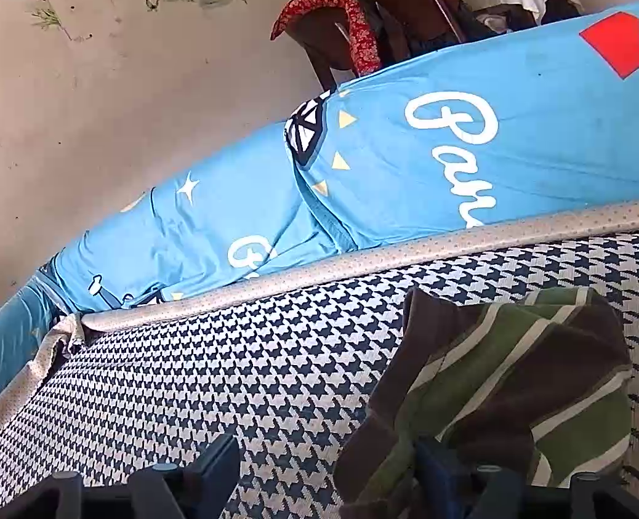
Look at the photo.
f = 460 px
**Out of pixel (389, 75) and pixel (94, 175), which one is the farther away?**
pixel (94, 175)

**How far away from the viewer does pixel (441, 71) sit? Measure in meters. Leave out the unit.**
0.39

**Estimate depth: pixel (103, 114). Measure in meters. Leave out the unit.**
1.39

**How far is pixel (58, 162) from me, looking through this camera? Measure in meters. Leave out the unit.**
1.29

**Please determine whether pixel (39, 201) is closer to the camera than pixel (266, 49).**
Yes.

